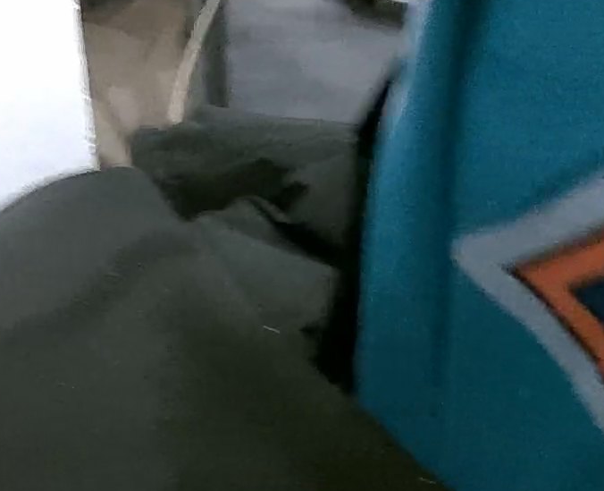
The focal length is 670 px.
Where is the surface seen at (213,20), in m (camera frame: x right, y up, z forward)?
(-0.069, 0.198, 0.553)

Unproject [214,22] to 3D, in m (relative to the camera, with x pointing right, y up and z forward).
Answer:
(-0.069, 0.195, 0.553)

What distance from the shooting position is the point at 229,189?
360 mm

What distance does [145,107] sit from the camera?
561 millimetres

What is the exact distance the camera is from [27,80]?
1.146 ft

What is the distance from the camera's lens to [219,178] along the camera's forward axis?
0.358 m

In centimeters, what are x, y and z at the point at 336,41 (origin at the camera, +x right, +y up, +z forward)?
(3.4, 17.6, 55.4)

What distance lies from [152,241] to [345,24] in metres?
0.322

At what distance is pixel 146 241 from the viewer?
0.314m

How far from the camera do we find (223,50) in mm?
557

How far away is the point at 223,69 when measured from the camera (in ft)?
1.844

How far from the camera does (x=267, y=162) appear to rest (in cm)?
35.6

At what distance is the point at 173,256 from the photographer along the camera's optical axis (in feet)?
1.019
